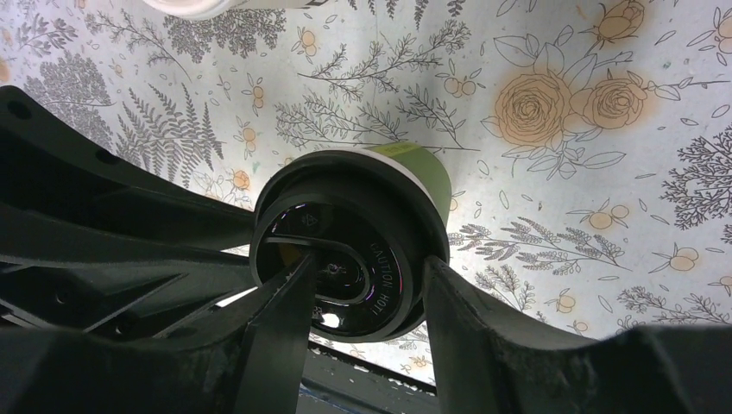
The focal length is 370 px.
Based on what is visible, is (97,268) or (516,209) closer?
(97,268)

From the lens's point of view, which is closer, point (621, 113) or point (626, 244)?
point (621, 113)

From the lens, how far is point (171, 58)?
314 millimetres

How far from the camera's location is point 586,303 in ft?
0.79

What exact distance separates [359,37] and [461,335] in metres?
0.21

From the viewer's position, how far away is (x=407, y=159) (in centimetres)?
19.6

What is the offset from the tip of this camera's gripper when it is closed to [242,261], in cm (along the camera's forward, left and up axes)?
(1.6, 5.5, -0.4)

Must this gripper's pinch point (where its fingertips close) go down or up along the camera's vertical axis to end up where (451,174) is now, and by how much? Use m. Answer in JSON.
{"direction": "up", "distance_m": 0.043}

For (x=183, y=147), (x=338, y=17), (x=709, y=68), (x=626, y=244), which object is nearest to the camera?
(x=709, y=68)

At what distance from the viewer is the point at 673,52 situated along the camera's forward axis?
0.18 metres

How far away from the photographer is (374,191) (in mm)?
139

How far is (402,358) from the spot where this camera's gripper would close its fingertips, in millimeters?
209

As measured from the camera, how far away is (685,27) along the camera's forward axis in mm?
175

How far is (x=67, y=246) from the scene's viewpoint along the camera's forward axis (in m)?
0.13

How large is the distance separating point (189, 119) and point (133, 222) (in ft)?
0.61

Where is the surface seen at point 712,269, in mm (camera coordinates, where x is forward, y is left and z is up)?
(204, -190, -32)

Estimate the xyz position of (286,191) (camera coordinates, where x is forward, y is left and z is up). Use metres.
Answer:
(0.150, 0.033, 0.008)

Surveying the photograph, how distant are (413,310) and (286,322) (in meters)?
0.07

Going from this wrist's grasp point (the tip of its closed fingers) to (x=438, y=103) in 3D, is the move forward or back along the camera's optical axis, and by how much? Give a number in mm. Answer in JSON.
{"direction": "forward", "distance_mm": 86}

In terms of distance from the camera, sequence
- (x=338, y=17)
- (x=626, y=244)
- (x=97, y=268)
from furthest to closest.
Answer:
1. (x=338, y=17)
2. (x=626, y=244)
3. (x=97, y=268)

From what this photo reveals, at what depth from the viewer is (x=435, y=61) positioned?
0.23 metres

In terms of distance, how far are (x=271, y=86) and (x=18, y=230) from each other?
0.19 meters

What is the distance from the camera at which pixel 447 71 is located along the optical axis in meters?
0.23

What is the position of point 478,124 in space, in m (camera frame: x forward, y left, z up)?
(0.229, -0.067, 0.053)

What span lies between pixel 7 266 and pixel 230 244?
84mm

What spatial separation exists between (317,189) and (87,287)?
0.11 meters

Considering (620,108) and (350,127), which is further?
(350,127)
